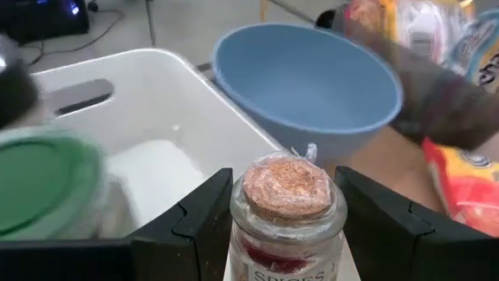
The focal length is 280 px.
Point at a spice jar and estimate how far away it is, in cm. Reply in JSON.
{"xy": [287, 199], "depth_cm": 8.7}
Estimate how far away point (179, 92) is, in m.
0.194
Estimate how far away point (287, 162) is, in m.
0.101
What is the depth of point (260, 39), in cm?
26.3
